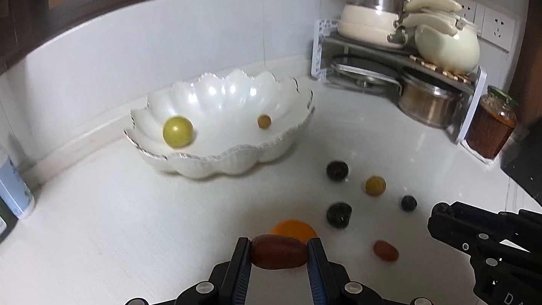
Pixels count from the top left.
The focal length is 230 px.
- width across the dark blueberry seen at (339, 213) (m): 0.026
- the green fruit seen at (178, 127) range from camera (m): 0.314
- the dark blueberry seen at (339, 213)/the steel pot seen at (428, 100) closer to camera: dark blueberry
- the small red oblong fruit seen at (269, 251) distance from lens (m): 0.110
